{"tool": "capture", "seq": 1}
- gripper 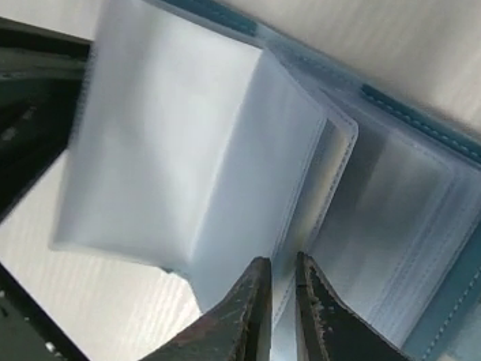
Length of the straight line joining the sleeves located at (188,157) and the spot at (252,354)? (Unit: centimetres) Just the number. 10.6
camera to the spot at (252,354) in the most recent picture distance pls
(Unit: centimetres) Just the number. 8.8
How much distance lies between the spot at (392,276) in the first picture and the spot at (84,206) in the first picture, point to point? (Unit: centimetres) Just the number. 10.4
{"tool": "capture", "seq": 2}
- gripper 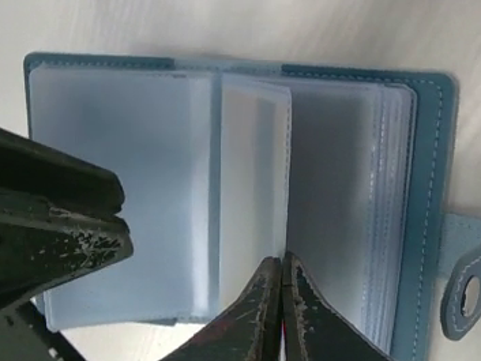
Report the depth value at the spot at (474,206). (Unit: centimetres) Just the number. 14.9
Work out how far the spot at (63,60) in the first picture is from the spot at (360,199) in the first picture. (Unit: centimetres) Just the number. 10.8
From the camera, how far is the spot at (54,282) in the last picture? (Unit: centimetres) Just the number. 15.8
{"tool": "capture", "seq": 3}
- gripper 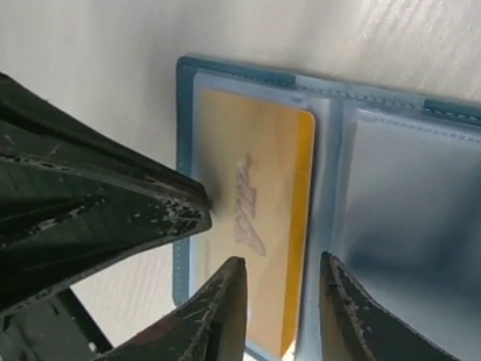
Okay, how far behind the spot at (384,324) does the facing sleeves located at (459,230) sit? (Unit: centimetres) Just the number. 4.1
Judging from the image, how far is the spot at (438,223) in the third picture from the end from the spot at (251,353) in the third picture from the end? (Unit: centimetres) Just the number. 8.0
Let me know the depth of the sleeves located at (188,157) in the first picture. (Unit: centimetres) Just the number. 18.6
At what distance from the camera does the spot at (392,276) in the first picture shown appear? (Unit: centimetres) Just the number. 15.5
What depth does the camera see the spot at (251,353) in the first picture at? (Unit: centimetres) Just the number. 8.9
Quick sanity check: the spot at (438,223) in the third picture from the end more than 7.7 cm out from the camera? Yes.
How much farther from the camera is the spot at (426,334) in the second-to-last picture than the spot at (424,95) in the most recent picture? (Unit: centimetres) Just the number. 2.8
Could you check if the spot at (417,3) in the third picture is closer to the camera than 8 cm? No.
